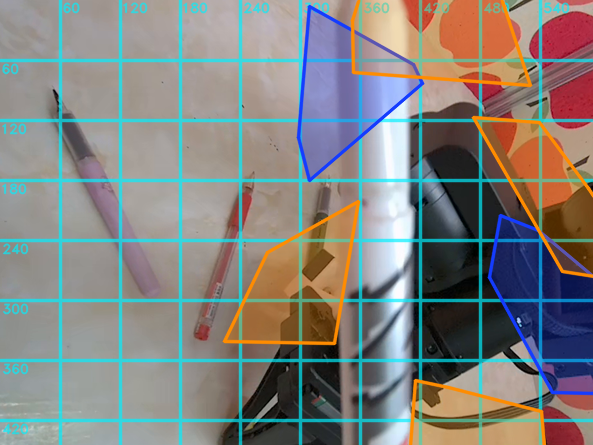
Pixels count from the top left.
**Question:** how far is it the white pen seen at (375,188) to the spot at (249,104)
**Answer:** ~36.8 cm.

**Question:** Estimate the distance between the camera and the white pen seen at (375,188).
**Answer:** ~5.3 cm.

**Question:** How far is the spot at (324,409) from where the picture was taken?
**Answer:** ~21.6 cm.

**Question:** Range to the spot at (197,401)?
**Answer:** ~28.5 cm.

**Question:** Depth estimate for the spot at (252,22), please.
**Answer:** ~44.5 cm.

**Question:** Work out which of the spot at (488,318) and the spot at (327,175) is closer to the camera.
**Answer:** The spot at (488,318).

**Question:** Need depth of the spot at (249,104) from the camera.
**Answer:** ~40.6 cm.

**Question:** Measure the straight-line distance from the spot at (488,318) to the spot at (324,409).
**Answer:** ~9.3 cm.

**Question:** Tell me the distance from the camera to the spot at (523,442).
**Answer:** ~59.8 cm.

